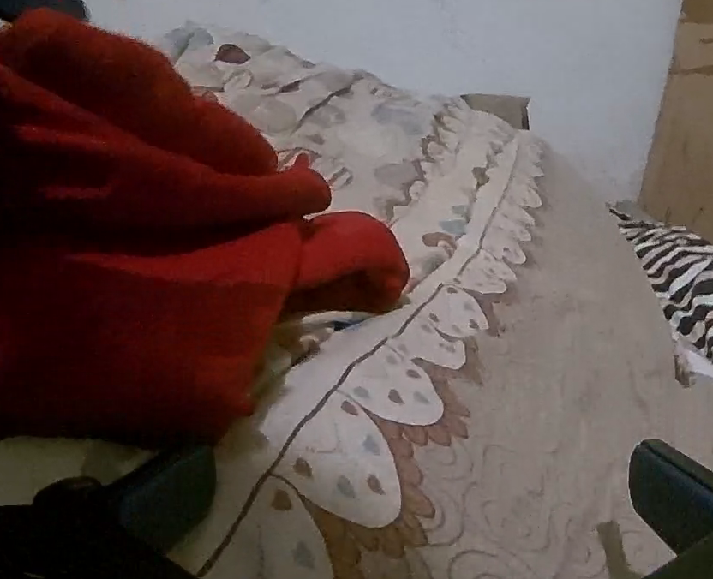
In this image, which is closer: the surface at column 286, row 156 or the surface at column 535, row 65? The surface at column 286, row 156.
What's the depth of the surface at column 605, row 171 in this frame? 150.4 centimeters.
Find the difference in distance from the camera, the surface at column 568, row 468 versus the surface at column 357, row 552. 5.2 centimeters.
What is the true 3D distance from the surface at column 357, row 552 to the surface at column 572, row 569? 5.9 centimeters.
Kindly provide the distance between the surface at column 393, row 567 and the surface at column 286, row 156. 46.6 centimeters.
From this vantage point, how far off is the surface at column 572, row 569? 15.2 centimeters.
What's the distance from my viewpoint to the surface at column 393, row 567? 14.2 centimeters.
